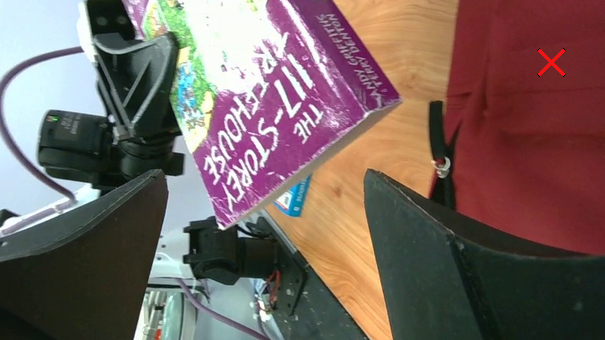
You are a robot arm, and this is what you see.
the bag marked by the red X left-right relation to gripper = right
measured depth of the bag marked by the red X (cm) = 20.7
